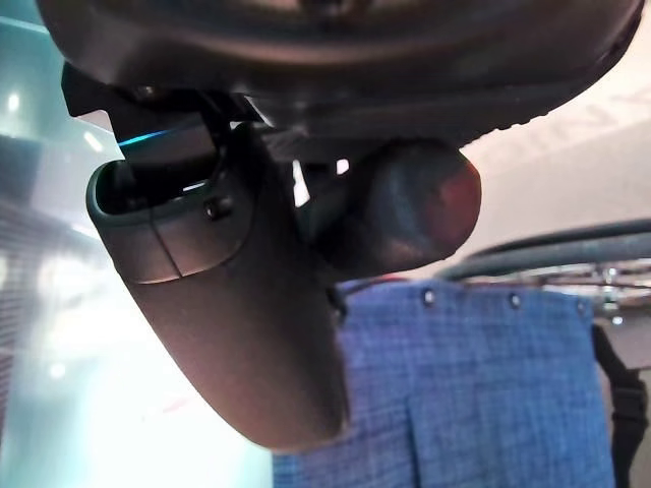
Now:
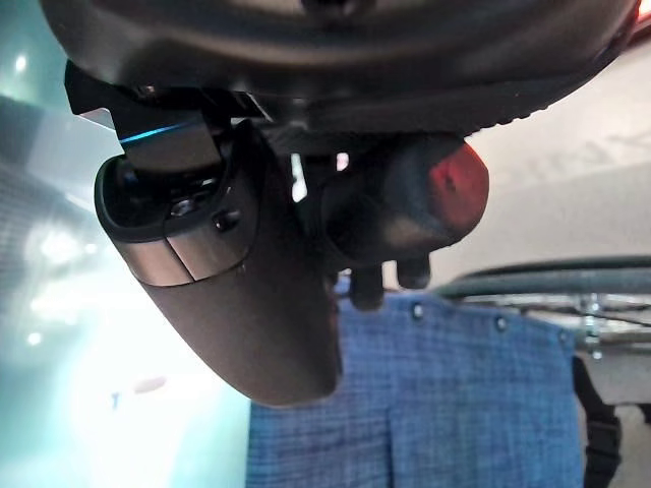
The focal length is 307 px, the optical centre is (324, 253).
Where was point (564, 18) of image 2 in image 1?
on the gripper
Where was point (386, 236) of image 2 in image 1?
moved
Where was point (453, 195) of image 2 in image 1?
moved
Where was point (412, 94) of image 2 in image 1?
on the gripper
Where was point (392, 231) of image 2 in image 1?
moved
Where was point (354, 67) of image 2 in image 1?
on the gripper
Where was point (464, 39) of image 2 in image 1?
on the gripper
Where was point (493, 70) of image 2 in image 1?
on the gripper
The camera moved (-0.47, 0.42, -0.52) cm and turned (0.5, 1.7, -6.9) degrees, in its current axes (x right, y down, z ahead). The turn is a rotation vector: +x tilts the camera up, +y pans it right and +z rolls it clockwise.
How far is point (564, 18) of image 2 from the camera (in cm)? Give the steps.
Same point in image 1: it moves with the camera, so can't triangulate
Depth by eye ~ 4.4 cm
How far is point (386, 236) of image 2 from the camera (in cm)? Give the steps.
Same point in image 1: it moved, so can't triangulate
Depth by eye ~ 7.2 cm
